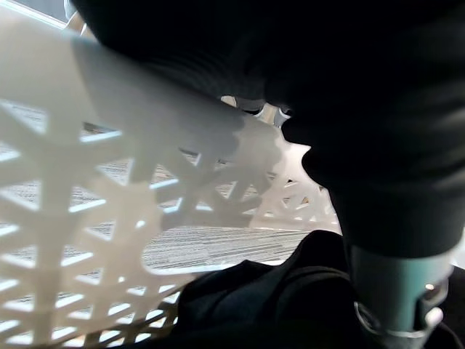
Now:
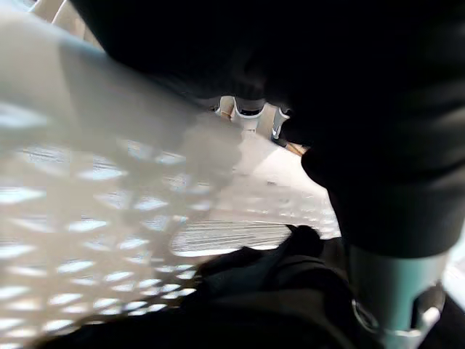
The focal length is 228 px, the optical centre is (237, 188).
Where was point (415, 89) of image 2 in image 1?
on the gripper
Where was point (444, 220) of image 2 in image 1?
on the gripper
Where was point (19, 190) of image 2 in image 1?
out of view
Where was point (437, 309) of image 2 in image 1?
on the gripper
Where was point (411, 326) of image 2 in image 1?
on the gripper
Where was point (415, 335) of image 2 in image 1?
on the gripper
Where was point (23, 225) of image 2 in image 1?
out of view
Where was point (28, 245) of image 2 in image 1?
out of view
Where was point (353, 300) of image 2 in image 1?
on the gripper
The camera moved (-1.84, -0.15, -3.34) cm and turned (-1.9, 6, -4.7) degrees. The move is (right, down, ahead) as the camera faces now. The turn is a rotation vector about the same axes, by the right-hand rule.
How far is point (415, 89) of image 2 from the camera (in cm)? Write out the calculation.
Match in image 1: it moves with the camera, so can't triangulate
Estimated depth ~ 4.6 cm
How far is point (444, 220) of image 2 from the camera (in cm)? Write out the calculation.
Match in image 1: it moves with the camera, so can't triangulate
Estimated depth ~ 6.1 cm
